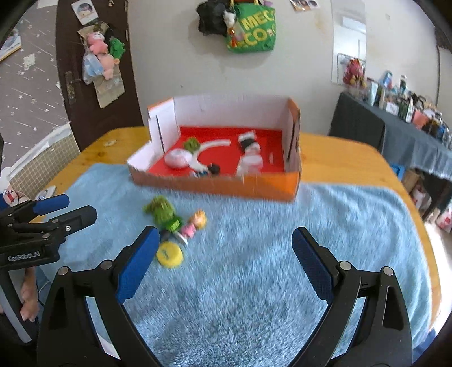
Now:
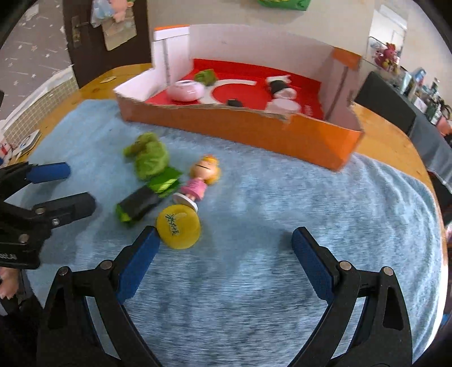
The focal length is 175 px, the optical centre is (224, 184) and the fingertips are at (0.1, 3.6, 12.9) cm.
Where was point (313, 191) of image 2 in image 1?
[272, 219]
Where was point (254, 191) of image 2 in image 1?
[230, 225]
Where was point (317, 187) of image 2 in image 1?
[274, 216]
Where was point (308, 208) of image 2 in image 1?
[268, 231]
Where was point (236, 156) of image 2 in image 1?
[219, 206]
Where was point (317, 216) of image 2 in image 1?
[274, 235]
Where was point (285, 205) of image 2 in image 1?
[251, 231]
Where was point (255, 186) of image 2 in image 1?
[231, 222]
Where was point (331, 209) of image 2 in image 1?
[285, 228]
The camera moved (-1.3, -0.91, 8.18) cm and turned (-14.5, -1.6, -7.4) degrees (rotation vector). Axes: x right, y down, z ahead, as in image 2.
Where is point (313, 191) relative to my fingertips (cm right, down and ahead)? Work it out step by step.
In image 1: (272, 219)
Lens distortion: too large to triangulate
Depth by eye ≈ 13.9 cm
Right of the camera ≈ 7.8 cm
Down from the camera ≈ 0.6 cm
From the fingertips = (right, down, depth) − fingertips = (7.8, 0.6, 13.9) − (0.1, 3.6, 12.9) = (7.7, -3.0, 1.0) cm
Between the fingers? no
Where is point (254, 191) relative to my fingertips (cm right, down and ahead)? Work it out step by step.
In image 1: (230, 225)
Lens distortion: small
Corrected for the turn = (230, 225) rotated by (14.5, 1.6, 7.4) degrees = (232, 181)
Shift in x = 232 − 254 = -22 px
Pixels from centre = 232 − 224 = 8 px
Depth = (focal length × move right − pixels from centre × move ahead) ÷ shift = (175 × (-1.3) − 8 × 8.18) ÷ (-22) = (-227.5 − 65.44) ÷ (-22) = -292.94 ÷ (-22) = 13.3 cm
Right of the camera = (x − centre x) × depth ÷ focal length = (254 − 224) × 13.3 ÷ 175 = 2.3 cm
Down from the camera = (y − centre y) × depth ÷ focal length = (191 − 184) × 13.3 ÷ 175 = 0.5 cm
From the fingertips = (right, down, depth) − fingertips = (2.3, 0.5, 13.3) − (0.1, 3.6, 12.9) = (2.2, -3.1, 0.4) cm
Between the fingers? no
